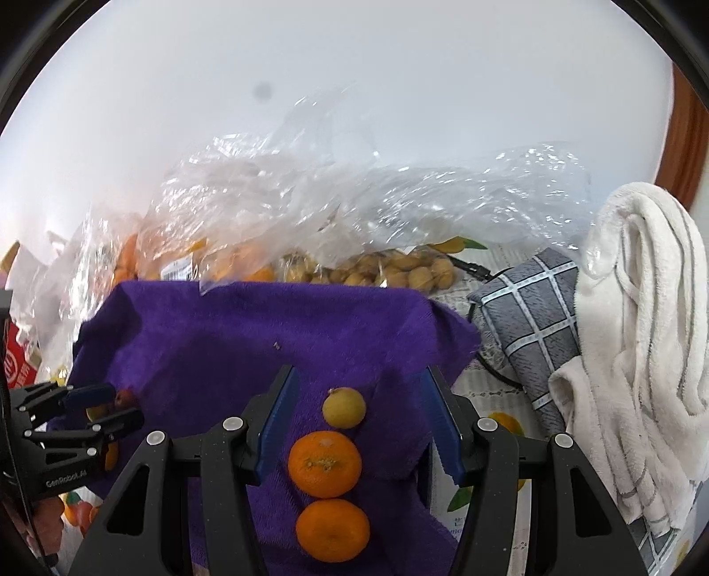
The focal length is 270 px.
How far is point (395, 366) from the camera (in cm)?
17.8
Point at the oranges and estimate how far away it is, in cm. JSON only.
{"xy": [324, 463], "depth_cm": 12.2}
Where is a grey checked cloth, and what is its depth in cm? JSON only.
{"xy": [531, 328], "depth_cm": 16.7}
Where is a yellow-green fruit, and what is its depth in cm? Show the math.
Pixel: (343, 407)
Edges: (321, 408), (366, 408)
Span in the image = 366 - 321 = 45 px
True span ≈ 2.7 cm
Depth = focal length * true span / span in the image = 270 * 2.7 / 45 = 16.2 cm
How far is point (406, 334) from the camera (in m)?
0.18
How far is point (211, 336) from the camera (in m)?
0.21
